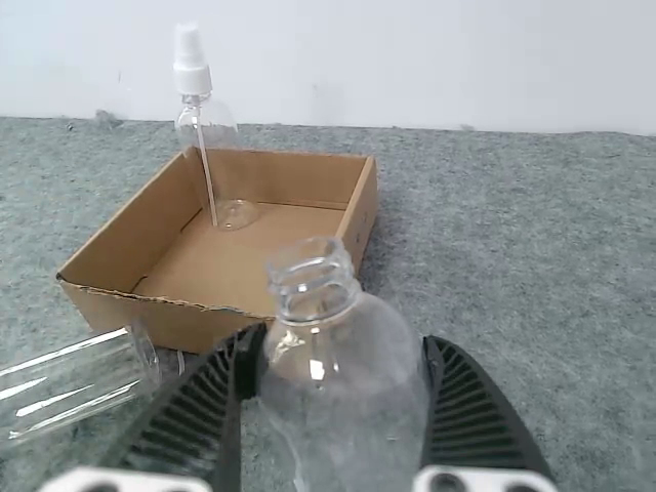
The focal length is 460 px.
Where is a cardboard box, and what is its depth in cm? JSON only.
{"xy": [158, 265], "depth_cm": 35.7}
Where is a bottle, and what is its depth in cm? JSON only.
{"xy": [206, 125], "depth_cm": 33.2}
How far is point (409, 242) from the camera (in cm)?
34.5
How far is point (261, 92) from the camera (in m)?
0.489
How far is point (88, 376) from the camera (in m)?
0.279
